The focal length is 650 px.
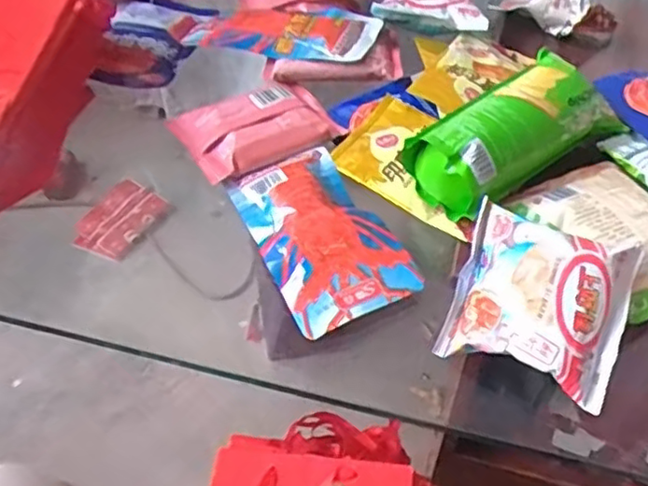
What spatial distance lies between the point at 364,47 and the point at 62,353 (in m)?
0.678

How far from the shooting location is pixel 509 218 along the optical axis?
0.465 meters

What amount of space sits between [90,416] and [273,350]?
0.948ft

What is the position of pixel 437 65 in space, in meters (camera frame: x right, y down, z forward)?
(0.107, -0.167, 0.618)

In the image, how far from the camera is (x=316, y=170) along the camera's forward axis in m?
0.555

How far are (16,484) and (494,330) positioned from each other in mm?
317

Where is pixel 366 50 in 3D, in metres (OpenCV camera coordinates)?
(0.041, -0.187, 0.637)

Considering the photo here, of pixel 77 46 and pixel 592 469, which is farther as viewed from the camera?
pixel 592 469

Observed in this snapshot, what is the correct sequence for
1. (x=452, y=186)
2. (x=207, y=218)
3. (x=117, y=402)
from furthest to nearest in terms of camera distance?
(x=207, y=218) → (x=117, y=402) → (x=452, y=186)

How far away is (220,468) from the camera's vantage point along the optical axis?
2.003 ft

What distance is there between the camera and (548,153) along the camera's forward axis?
53.6 cm

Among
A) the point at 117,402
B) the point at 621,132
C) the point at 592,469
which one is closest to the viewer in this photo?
the point at 621,132

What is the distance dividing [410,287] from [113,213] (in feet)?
2.613

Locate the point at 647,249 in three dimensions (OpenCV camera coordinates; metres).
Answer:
(0.236, 0.004, 0.476)

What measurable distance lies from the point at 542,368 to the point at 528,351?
14 millimetres

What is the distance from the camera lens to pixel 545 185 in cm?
54.8

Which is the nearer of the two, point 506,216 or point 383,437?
point 506,216

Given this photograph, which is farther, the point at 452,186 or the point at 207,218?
the point at 207,218

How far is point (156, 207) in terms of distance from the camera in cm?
117.1

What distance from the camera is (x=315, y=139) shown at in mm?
585

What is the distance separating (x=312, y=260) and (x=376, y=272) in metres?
0.049

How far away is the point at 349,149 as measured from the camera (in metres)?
0.577

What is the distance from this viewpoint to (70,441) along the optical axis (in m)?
0.962
